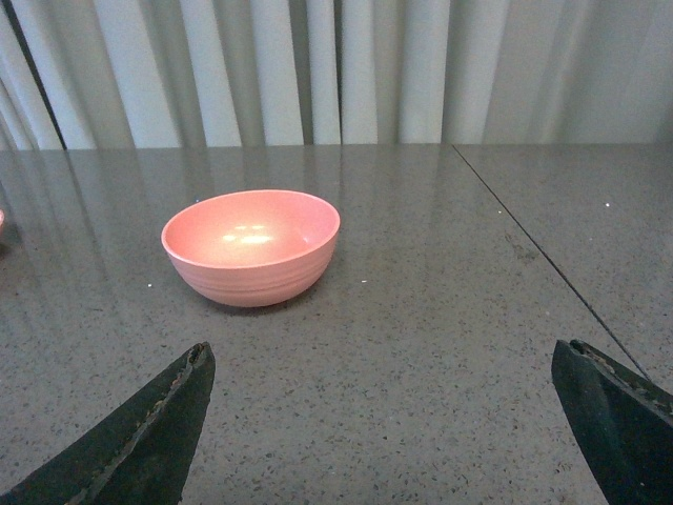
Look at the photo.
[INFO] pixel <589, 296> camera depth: 33.4 centimetres.
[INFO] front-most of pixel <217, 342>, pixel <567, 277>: Pixel <217, 342>.
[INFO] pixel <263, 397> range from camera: 24.8 centimetres.
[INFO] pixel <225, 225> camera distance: 38.2 centimetres.
